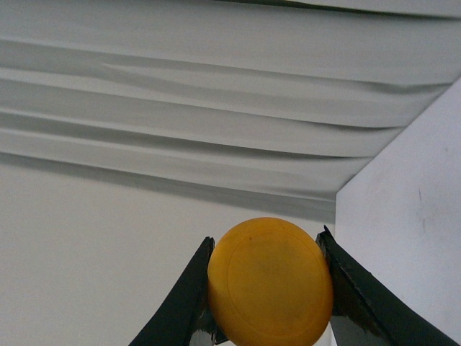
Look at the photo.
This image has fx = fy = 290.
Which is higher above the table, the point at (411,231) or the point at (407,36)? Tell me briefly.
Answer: The one that's higher is the point at (407,36).
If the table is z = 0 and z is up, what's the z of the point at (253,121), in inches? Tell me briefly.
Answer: Relative to the table, the height of the point at (253,121) is 10.9 inches.
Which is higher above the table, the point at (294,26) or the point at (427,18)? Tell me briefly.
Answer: Of the point at (294,26) and the point at (427,18), the point at (294,26) is higher.
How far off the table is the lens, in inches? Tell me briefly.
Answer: The lens's height over the table is 11.3 inches.
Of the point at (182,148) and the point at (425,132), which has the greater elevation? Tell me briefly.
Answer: Of the point at (182,148) and the point at (425,132), the point at (182,148) is higher.
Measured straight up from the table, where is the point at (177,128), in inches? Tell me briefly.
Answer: Relative to the table, the height of the point at (177,128) is 16.6 inches.
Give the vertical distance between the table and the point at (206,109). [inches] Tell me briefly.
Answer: Relative to the table, the height of the point at (206,109) is 14.2 inches.
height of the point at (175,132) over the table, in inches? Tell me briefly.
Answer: Relative to the table, the height of the point at (175,132) is 16.9 inches.
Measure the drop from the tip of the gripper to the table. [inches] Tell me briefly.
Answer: To bring its tips level with the table, the hand must descend 11.0 inches.
